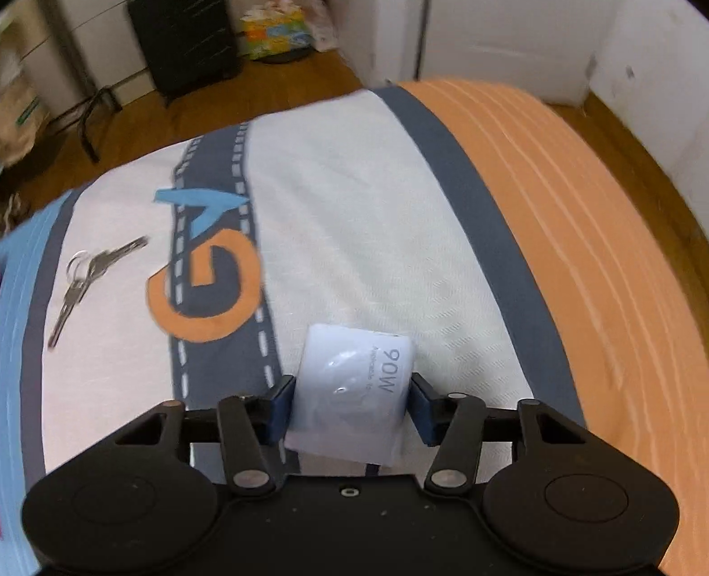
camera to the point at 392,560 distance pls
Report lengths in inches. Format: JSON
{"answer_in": 1.4}
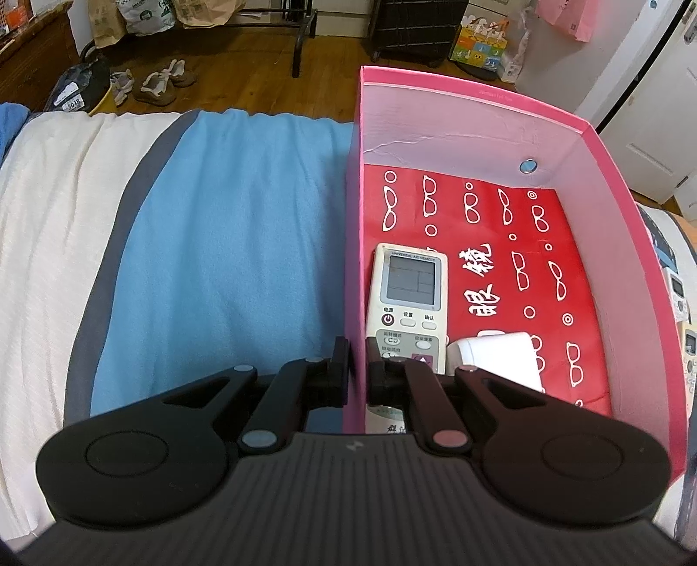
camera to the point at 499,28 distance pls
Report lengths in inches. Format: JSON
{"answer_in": 42.9}
